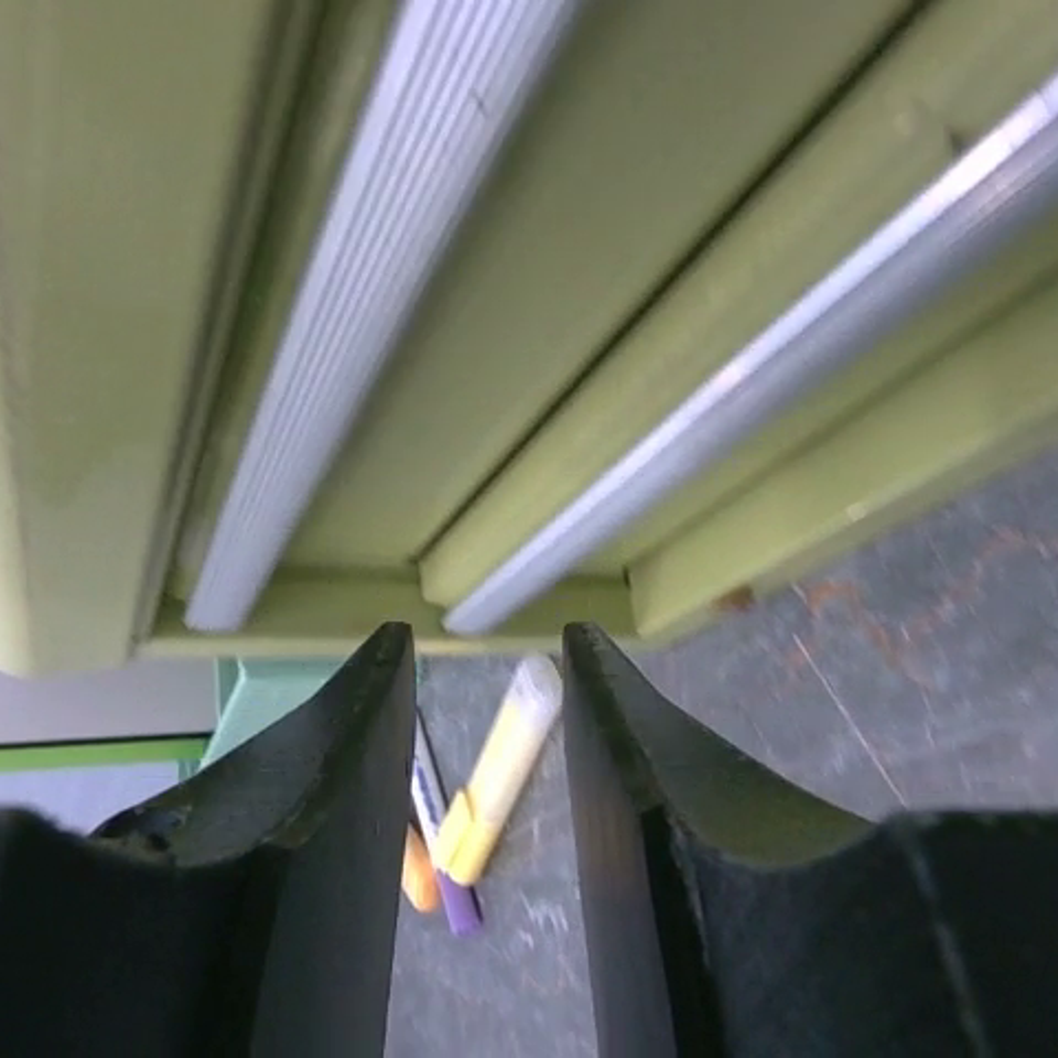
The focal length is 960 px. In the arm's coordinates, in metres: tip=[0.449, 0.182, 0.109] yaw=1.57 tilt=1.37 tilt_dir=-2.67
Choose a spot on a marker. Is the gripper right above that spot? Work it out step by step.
Marker: pixel (466, 920)
Where the gripper would land: (942, 651)
Error right in the image ≈ -0.250 m
Error up in the image ≈ -0.100 m
Image right, in the arm's axes = (cos(yaw), sin(yaw)) = (cos(1.57), sin(1.57)) = (0.001, 1.000)
Image up, in the arm's axes = (-sin(yaw), cos(yaw)) = (-1.000, 0.001)
Move = error right × image right + error up × image up = -0.250 × (0.001, 1.000) + (-0.100) × (-1.000, 0.001) = (0.100, -0.250) m
Goal = tip + move = (0.449, 0.182) + (0.100, -0.250) = (0.549, -0.068) m
Distance to move = √(0.100² + (-0.250)²) = 0.269 m
Lined up (within 0.02 m)? 0.269 ≥ 0.02, so no
